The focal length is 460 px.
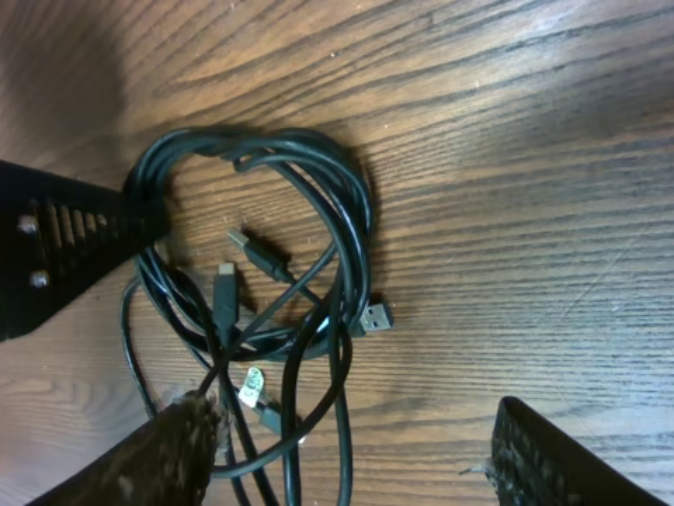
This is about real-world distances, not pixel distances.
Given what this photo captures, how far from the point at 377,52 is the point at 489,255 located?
0.261ft

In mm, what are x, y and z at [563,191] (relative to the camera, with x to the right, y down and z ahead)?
(71, -19, 138)

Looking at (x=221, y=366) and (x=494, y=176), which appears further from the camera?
(x=221, y=366)

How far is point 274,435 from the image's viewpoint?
10.73 inches

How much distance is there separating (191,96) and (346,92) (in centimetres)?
7.8

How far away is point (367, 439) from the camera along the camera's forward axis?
0.231m

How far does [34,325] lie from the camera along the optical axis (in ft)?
0.581

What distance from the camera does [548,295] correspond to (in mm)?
153

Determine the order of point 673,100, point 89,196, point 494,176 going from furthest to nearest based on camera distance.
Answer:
point 89,196 → point 494,176 → point 673,100

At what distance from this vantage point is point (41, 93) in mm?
260

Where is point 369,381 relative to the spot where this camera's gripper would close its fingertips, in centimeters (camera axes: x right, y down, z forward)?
(1.1, 2.6, 11.9)

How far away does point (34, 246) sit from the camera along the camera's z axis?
0.576 ft

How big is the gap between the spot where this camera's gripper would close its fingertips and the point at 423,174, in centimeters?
9.4

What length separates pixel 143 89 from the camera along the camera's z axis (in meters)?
0.216

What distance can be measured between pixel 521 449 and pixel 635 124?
97 mm

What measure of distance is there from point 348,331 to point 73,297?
0.371 feet

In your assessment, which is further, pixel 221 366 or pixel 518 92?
pixel 221 366

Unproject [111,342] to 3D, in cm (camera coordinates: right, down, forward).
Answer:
(-16.0, 6.4, 33.3)

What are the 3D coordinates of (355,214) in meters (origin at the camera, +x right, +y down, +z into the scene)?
(0.007, -0.015, 0.171)

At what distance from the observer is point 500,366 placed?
0.174 metres

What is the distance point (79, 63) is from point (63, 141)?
0.053 m

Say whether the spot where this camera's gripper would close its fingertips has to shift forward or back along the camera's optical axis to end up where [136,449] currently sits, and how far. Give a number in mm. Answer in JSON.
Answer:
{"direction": "back", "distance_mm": 24}

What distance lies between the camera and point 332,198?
0.565 feet

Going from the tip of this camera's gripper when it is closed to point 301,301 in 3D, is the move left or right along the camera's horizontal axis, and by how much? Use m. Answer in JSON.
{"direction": "left", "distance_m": 0.021}

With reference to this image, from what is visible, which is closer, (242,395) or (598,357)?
(598,357)

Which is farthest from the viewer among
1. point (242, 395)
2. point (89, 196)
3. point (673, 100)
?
point (242, 395)

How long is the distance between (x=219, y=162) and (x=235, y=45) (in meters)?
0.051
